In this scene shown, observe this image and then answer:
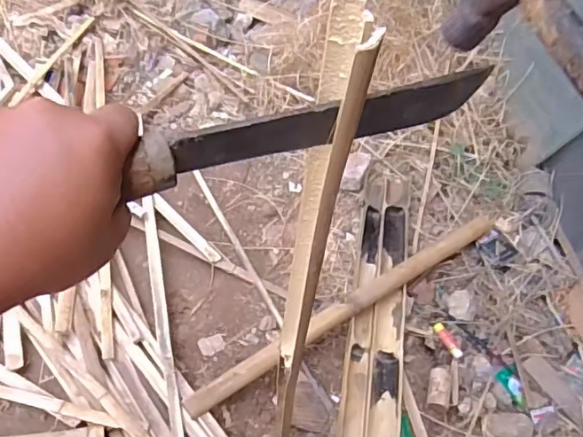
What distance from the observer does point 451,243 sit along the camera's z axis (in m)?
1.134

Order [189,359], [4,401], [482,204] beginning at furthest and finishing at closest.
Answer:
[482,204], [189,359], [4,401]

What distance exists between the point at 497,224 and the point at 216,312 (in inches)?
24.67

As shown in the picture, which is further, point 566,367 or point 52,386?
point 566,367

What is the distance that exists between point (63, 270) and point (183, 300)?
2.670ft

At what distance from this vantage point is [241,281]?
1.094 m

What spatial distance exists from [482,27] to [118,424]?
0.725 meters

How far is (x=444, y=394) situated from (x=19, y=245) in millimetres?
880

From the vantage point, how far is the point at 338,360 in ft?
3.244

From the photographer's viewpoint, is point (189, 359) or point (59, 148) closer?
point (59, 148)

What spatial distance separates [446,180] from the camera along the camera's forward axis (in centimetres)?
133.6

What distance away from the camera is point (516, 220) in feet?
3.928

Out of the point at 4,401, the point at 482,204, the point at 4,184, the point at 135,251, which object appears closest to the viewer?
the point at 4,184

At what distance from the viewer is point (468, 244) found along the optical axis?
116.5cm

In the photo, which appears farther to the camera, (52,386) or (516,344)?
(516,344)

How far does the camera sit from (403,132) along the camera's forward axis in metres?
1.418

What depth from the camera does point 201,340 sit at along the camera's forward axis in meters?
0.984

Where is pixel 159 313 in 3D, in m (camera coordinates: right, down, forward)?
(-0.233, 0.169, 0.946)

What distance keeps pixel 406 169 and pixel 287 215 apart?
32.7cm

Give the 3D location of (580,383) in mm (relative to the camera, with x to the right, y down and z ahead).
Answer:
(516, 298, 984)

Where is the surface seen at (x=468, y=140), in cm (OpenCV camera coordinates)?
(44.0, -19.1, 140.8)

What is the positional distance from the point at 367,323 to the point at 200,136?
77.0 centimetres

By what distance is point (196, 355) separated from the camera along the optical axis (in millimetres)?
963
